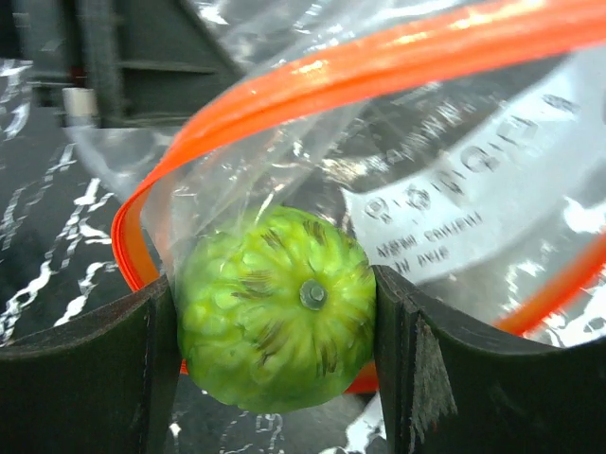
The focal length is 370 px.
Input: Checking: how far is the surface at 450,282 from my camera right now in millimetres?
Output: 170
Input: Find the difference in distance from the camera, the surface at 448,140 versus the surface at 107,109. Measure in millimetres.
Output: 40
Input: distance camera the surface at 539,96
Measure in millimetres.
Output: 168
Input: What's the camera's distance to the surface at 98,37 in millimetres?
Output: 129
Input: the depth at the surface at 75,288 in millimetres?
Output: 228
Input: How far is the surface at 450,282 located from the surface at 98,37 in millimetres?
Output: 171
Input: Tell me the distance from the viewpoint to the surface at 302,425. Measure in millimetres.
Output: 182
